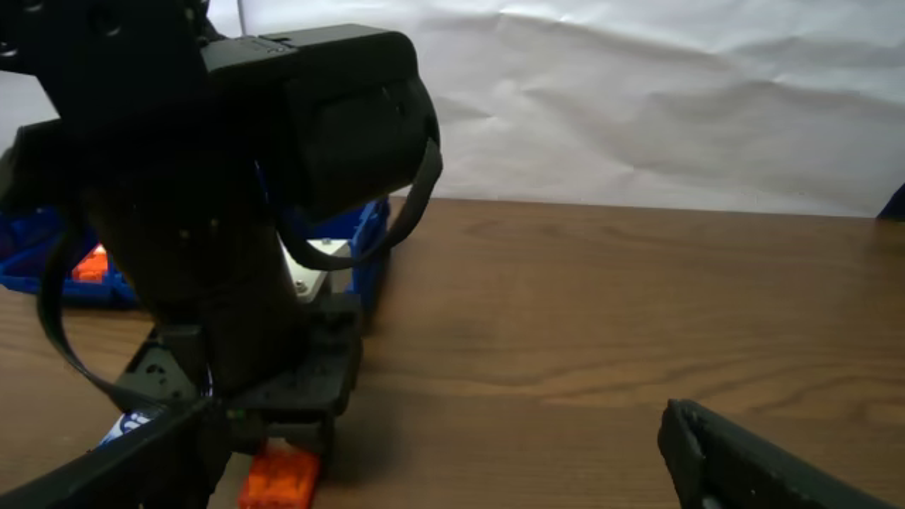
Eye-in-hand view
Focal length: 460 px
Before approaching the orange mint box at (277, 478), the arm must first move 9.4 centimeters to the left and 14.7 centimeters down.
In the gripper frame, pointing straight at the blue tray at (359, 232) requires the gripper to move down.
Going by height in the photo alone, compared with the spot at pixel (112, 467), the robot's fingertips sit higher.
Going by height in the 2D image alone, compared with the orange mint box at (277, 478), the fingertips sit higher.
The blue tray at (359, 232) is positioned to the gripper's left.
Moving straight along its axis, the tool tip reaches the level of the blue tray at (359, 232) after 25.2 centimeters.
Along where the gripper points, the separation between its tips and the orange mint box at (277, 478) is 8.6 centimeters.
